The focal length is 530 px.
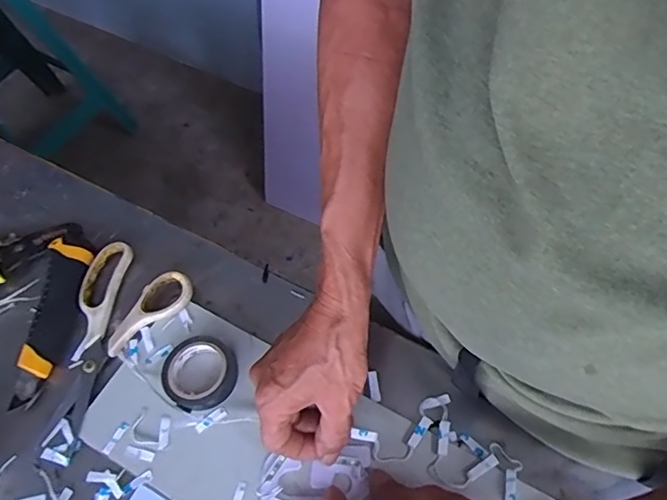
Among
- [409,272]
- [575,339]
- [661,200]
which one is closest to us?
[661,200]

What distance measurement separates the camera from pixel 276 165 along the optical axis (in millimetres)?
1354

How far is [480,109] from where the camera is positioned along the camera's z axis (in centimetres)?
24.4

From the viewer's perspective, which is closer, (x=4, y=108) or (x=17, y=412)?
(x=17, y=412)

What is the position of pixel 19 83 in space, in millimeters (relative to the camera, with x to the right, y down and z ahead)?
(-922, -491, 1660)

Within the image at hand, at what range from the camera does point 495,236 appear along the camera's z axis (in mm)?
241

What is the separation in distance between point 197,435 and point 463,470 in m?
0.21

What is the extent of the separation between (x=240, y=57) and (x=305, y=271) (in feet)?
2.37

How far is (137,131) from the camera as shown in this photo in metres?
1.66

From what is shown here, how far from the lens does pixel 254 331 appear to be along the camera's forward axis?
19.08 inches

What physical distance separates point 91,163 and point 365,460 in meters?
1.42

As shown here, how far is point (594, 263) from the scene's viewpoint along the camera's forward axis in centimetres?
21.8

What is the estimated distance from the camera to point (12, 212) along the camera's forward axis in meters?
0.58

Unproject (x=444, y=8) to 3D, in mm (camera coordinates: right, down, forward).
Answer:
(54, -117, 256)

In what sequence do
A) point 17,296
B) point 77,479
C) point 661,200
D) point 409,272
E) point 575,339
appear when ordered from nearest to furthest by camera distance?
point 661,200 < point 575,339 < point 409,272 < point 77,479 < point 17,296

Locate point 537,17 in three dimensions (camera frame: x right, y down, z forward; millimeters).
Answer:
(73, -83, 185)

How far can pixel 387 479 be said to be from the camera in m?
0.39

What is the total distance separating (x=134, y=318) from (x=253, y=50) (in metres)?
1.32

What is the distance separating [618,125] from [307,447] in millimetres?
312

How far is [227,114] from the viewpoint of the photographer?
1.64m

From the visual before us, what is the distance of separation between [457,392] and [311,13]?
86.8cm

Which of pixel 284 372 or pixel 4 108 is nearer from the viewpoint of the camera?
pixel 284 372
